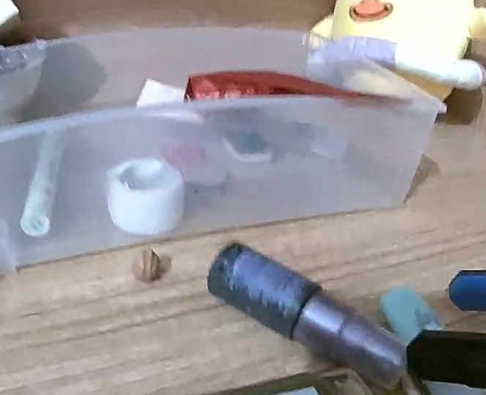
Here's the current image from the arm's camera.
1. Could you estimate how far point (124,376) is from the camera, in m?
0.157 m
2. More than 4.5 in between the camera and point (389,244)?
yes
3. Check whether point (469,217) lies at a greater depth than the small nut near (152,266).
yes
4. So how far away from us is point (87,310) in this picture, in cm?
18.4 cm
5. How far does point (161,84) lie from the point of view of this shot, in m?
0.314 m
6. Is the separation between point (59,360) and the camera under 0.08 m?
no
